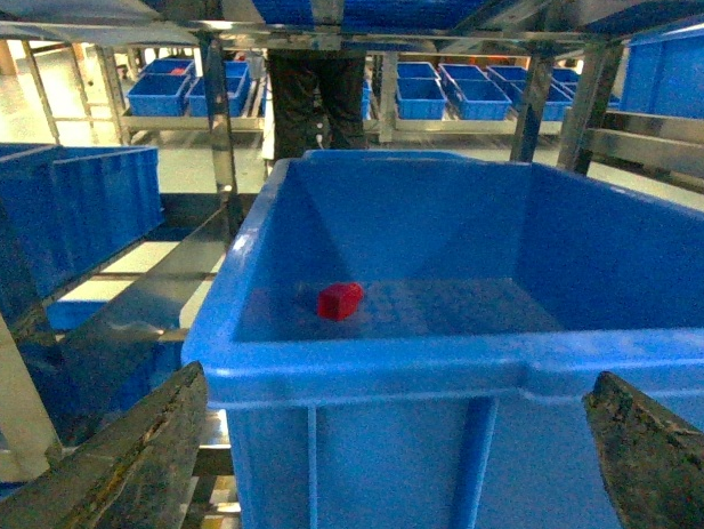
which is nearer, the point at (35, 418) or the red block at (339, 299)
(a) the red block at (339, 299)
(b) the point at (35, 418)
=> b
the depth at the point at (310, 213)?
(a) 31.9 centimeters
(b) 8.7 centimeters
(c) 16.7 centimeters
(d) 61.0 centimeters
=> d
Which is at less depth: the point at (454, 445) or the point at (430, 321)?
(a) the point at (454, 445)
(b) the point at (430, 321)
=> a
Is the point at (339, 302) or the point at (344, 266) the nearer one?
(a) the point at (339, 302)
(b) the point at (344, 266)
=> a
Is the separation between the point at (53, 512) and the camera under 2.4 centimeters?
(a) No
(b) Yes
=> a
